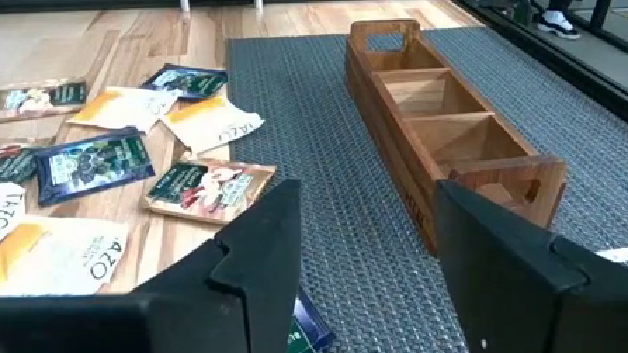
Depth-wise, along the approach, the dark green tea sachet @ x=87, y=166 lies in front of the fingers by 210 mm.
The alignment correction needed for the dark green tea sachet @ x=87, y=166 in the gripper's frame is 193 mm left and 97 mm down.
